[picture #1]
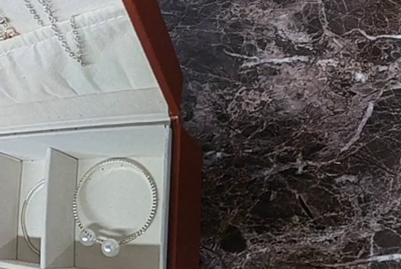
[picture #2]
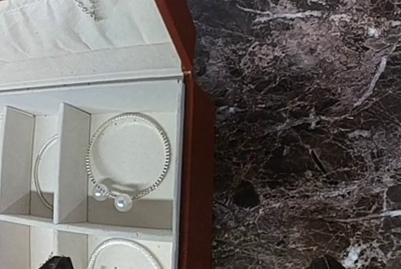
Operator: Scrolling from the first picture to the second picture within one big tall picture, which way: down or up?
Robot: down
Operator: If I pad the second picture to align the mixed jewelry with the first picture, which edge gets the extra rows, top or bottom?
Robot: top
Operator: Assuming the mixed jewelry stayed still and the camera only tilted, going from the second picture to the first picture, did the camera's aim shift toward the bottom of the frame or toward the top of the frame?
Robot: toward the top of the frame
